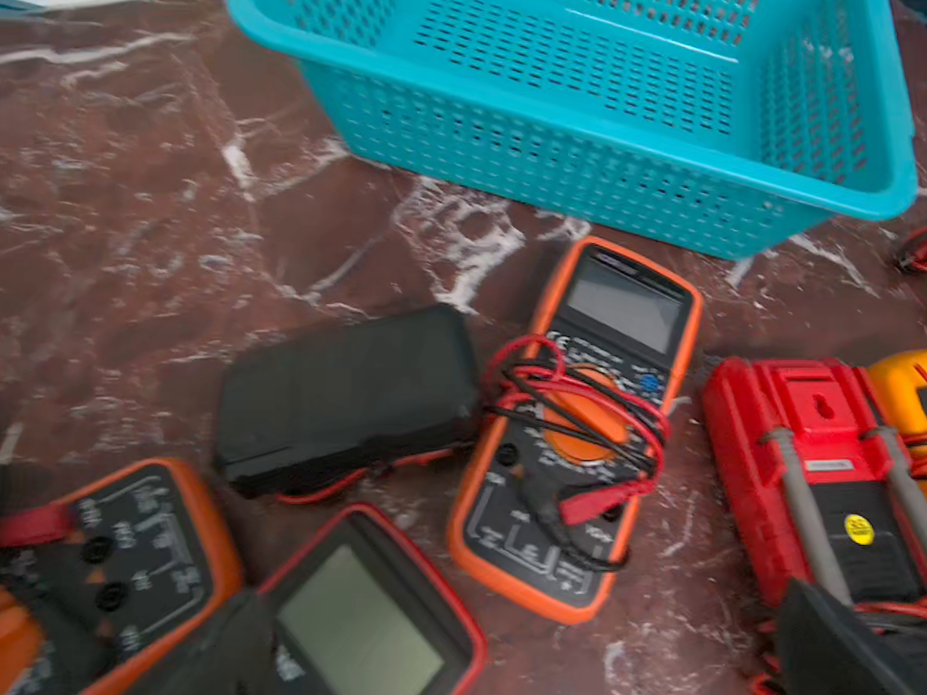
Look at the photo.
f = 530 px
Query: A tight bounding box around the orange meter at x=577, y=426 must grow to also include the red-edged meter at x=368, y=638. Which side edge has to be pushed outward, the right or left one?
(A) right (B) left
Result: (B) left
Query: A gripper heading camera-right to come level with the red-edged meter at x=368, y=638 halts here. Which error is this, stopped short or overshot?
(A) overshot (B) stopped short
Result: (A) overshot
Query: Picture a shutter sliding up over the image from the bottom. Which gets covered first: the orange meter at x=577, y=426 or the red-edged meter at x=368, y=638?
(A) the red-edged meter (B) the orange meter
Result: (A) the red-edged meter
